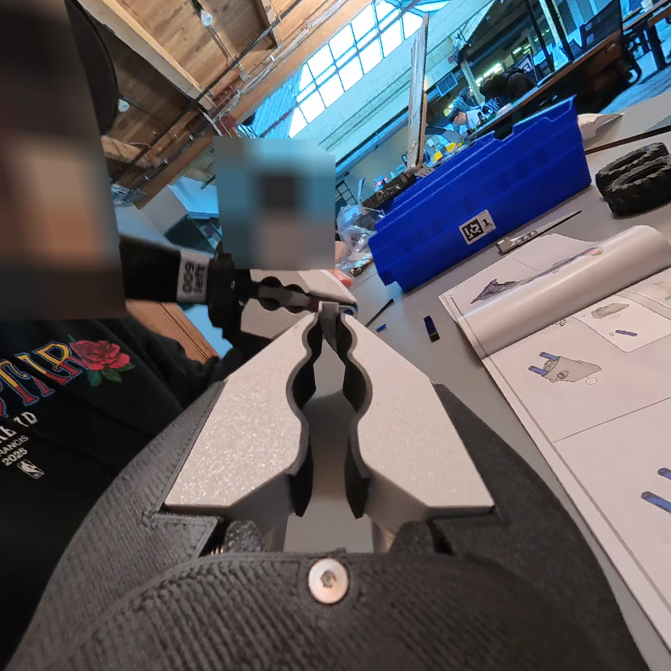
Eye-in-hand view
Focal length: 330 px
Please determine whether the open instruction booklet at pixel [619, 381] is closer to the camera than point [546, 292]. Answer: yep
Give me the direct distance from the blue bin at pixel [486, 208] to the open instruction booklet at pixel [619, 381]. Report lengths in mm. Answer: About 347 mm.
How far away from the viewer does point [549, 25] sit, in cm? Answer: I'd say 374.9 cm.
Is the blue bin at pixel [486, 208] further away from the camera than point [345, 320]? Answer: yep
